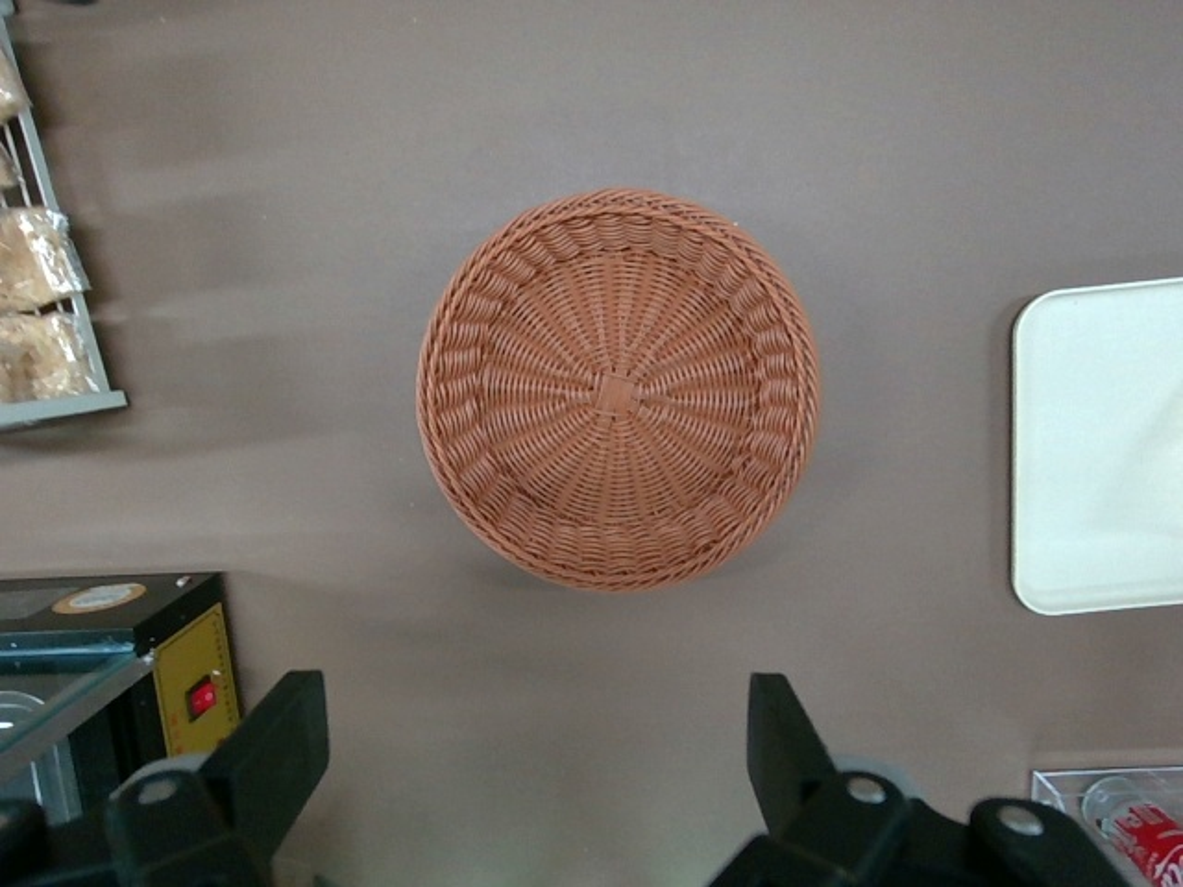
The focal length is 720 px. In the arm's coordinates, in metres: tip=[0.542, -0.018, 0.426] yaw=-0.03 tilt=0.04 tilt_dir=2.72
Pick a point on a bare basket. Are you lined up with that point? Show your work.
Bare basket: pixel (616, 390)
Going straight down, the gripper lands at: (596, 440)
Error right in the image ≈ 0.016 m
Error up in the image ≈ 0.039 m
Image right, in the arm's axes = (cos(yaw), sin(yaw)) = (cos(-0.03), sin(-0.03)) = (1.000, -0.030)
Image up, in the arm's axes = (-sin(yaw), cos(yaw)) = (0.030, 1.000)
Move = error right × image right + error up × image up = 0.016 × (1.000, -0.030) + 0.039 × (0.030, 1.000) = (0.017, 0.039) m
Target = tip + move = (0.542, -0.018) + (0.017, 0.039) = (0.559, 0.021) m
Length of the move = √(0.017² + 0.039²) = 0.043 m
Lined up (within 0.02 m)? 0.043 ≥ 0.02, so no
